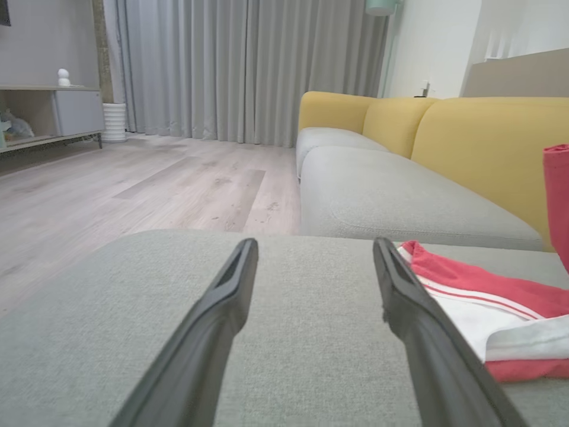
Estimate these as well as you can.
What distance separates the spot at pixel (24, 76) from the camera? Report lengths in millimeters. Somewhere near 2190 millimeters.
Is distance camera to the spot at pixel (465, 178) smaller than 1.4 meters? Yes
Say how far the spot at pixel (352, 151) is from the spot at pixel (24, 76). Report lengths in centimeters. It comes to 242.6 centimeters.
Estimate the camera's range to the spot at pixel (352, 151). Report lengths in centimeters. 138.6 centimeters, roughly.
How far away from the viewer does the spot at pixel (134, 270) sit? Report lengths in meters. 0.349 meters.
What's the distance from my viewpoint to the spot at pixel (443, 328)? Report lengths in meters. I'd say 0.064 meters.
